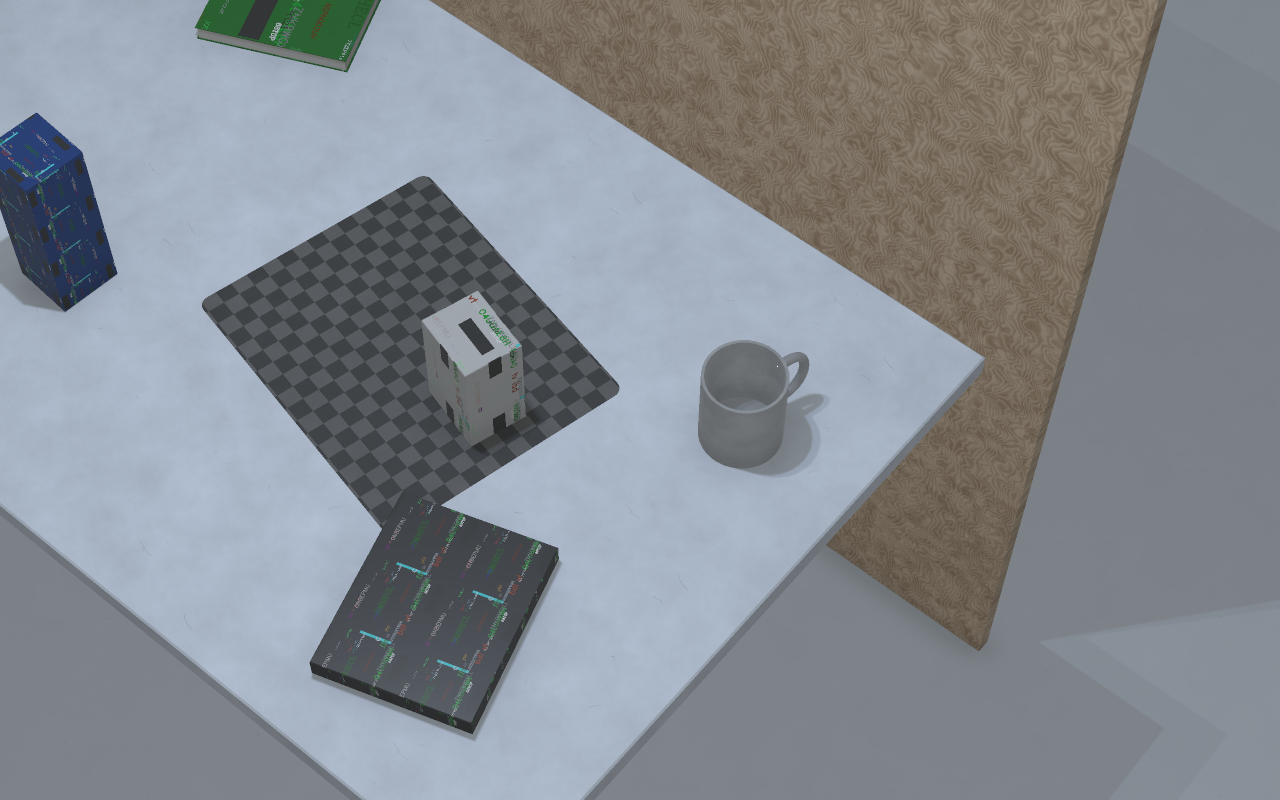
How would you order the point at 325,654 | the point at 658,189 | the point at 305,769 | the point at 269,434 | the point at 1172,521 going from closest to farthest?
the point at 325,654 < the point at 269,434 < the point at 658,189 < the point at 305,769 < the point at 1172,521

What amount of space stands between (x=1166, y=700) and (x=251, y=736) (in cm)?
120.1

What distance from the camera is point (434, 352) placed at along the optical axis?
2.261 meters

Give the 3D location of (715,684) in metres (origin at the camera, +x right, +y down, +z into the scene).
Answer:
(0.100, 0.376, 3.140)

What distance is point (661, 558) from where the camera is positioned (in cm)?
224.6

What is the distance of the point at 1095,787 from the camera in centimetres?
306.4

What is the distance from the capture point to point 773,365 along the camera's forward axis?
2.275 m

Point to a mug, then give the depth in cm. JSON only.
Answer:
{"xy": [746, 389], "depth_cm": 233.1}

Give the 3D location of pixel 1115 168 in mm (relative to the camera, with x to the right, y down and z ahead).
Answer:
(467, -227, 2334)

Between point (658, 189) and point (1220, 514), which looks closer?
point (658, 189)

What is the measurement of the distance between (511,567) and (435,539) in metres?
0.078

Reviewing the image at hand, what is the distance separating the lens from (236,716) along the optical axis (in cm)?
310.8

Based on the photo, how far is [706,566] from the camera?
7.354ft

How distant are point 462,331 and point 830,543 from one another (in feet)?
3.694

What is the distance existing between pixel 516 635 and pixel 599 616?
8.3cm

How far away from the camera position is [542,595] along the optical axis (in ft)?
7.292

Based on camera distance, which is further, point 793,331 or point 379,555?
point 793,331

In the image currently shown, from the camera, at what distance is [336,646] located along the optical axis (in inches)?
85.24
